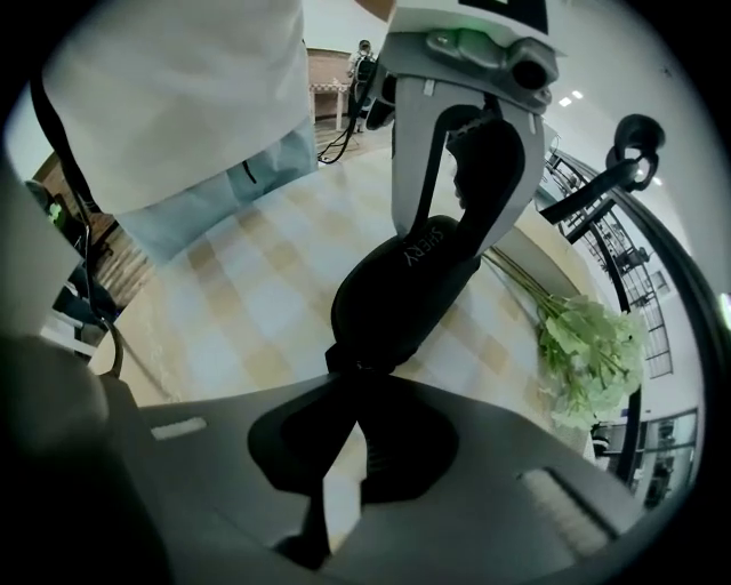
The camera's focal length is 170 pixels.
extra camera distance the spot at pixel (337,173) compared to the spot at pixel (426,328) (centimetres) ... 14.0
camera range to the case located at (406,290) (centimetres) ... 10.0
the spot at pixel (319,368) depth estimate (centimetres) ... 11.9
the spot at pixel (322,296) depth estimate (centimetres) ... 14.5
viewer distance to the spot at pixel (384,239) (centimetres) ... 18.3
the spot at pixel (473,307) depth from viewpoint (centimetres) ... 15.7
